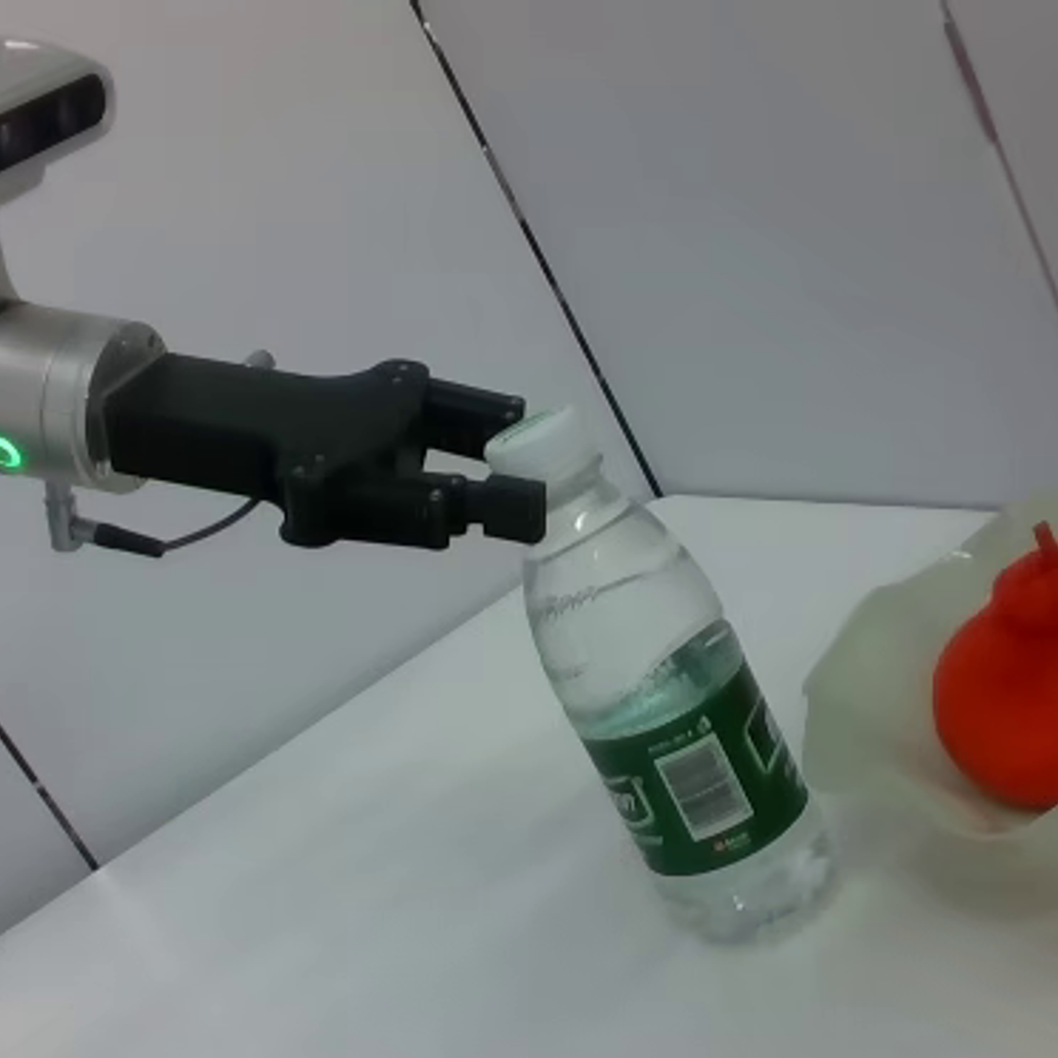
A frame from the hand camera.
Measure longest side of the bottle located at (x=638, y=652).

18.2 centimetres

